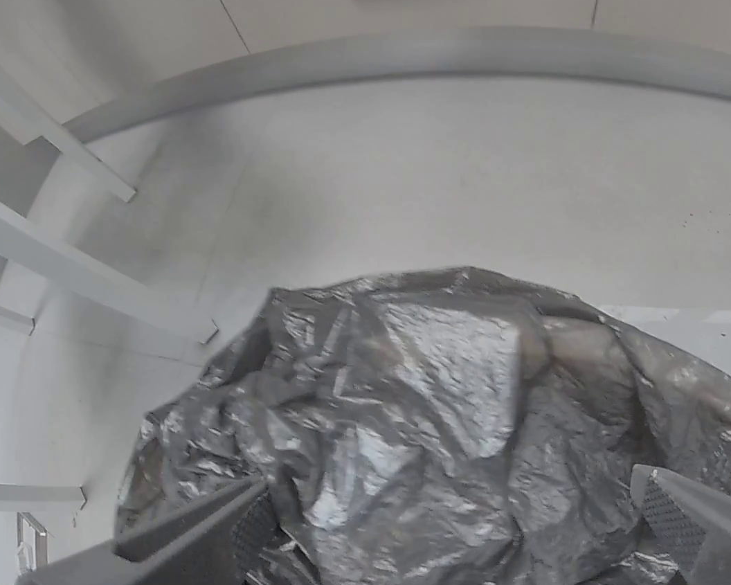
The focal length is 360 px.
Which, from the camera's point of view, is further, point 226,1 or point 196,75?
point 196,75

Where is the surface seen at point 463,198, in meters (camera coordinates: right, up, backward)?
(0.111, 0.110, -0.398)

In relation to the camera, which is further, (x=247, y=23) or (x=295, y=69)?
(x=295, y=69)

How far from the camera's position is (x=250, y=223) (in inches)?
19.18

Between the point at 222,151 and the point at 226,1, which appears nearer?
the point at 226,1

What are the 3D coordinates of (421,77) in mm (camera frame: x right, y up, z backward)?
(74, 334, -505)

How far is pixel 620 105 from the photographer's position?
38.2 cm

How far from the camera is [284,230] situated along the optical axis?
46.2 cm

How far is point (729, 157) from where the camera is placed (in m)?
0.302

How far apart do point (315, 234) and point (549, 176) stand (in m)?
0.290

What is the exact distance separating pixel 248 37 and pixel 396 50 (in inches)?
8.39

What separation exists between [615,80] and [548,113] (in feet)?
0.461

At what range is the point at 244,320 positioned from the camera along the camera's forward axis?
443 millimetres

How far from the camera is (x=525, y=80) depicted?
444 millimetres

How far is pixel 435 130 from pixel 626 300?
0.323m

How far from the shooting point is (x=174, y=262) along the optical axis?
51.2 cm

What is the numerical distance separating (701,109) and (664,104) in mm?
64

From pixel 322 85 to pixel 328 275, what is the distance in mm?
357

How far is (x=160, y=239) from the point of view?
1.782ft

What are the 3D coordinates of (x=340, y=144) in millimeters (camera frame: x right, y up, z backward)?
(-40, 206, -492)

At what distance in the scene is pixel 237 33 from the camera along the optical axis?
439mm
